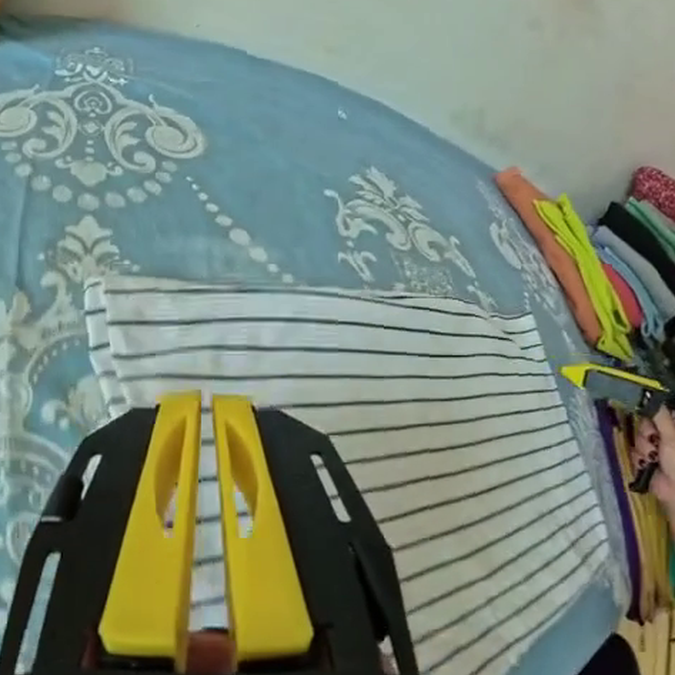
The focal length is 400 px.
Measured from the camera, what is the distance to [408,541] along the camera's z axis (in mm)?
322

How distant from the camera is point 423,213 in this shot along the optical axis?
70.5cm

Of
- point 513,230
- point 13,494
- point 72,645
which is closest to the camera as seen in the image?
point 72,645

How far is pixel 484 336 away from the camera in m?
0.576

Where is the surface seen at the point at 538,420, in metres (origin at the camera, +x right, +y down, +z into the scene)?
(0.309, 0.108, 0.576)

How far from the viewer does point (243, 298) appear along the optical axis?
1.211 ft

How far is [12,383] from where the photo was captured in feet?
0.709

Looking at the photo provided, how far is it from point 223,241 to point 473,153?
1013 millimetres

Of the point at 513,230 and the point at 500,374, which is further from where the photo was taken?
the point at 513,230

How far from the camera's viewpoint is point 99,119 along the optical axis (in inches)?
16.03

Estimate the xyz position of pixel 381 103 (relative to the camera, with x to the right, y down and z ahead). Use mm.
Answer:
(138, -558, 912)

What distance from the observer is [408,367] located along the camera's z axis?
0.443m

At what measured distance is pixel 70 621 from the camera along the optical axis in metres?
0.044

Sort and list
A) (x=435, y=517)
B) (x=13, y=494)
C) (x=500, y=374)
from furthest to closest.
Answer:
(x=500, y=374) > (x=435, y=517) > (x=13, y=494)

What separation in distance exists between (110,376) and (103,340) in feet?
0.113

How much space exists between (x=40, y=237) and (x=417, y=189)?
641mm

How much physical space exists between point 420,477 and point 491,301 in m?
0.421

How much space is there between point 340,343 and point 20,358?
28.5 cm

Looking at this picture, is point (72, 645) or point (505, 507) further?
point (505, 507)

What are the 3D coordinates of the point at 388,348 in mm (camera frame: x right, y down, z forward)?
(55, 11, 437)

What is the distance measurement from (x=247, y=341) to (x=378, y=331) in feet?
0.527

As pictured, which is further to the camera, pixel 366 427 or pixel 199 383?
pixel 366 427

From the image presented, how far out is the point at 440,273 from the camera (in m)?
0.630
